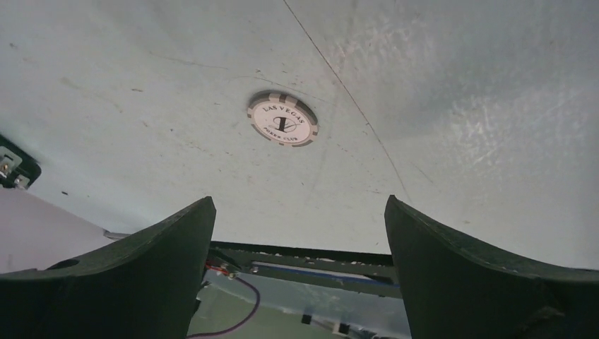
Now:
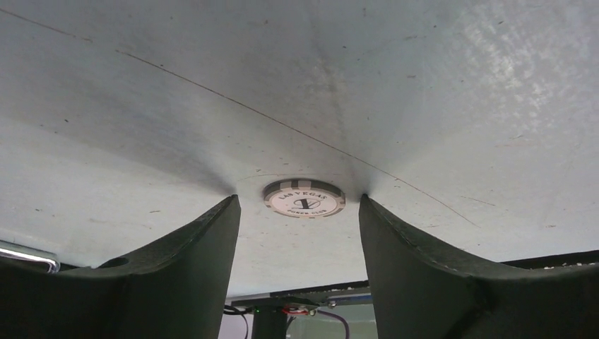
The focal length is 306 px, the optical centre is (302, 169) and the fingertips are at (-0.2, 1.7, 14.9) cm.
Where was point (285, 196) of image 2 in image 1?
[269, 108]
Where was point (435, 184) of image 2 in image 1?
[396, 141]
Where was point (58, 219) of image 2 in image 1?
[28, 66]
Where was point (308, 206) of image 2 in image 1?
[284, 128]
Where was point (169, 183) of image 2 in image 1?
[169, 59]
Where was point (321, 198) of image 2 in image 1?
[299, 122]
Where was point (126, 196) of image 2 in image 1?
[117, 60]
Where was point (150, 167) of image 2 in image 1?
[160, 31]
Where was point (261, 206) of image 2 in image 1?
[240, 117]
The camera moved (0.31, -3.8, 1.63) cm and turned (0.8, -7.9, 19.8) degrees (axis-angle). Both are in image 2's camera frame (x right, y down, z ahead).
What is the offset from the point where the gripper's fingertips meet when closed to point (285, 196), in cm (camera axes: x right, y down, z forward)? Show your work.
Match in image 1: (269, 108)
Lens distortion: small
With the camera's turn undone = (269, 108) rotated by (-0.8, 7.9, -19.8) degrees = (293, 120)
Parallax in y = 120 - 196 = -76 px
Pixels from centre = 120 - 169 = -49 px
Depth = (focal length * move down - pixels from centre * move ahead) / parallax = (306 * (-3.8) - (-49) * 1.63) / (-76) = (-1162.8 - (-79.87)) / (-76) = -1082.93 / (-76) = 14.2 cm
Right of the camera = (x - centre x) * depth / focal length = (285 - 302) * 14.2 / 306 = -0.8 cm
Down from the camera = (y - centre y) * depth / focal length = (196 - 169) * 14.2 / 306 = 1.3 cm
Offset = (right, down, depth) - fingertips = (-0.8, 1.3, 14.2) - (-0.2, 1.7, 14.9) = (-0.6, -0.4, -0.7) cm
Would the fingertips close on that exact spot? yes
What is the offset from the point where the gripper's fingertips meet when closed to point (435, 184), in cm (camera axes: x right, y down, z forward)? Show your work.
Match in image 1: (396, 141)
Lens distortion: small
With the camera's turn undone = (396, 141) rotated by (-0.8, 7.9, -19.8) degrees = (428, 105)
Parallax in y = 105 - 184 = -79 px
Pixels from centre = 105 - 169 = -64 px
Depth = (focal length * move down - pixels from centre * move ahead) / parallax = (306 * (-3.8) - (-64) * 1.63) / (-79) = (-1162.8 - (-104.32)) / (-79) = -1058.48 / (-79) = 13.4 cm
Right of the camera = (x - centre x) * depth / focal length = (435 - 302) * 13.4 / 306 = 5.8 cm
Down from the camera = (y - centre y) * depth / focal length = (184 - 169) * 13.4 / 306 = 0.7 cm
Offset = (right, down, depth) - fingertips = (5.8, 0.7, 13.4) - (-0.2, 1.7, 14.9) = (6.0, -1.0, -1.5) cm
Would the fingertips close on that exact spot? no
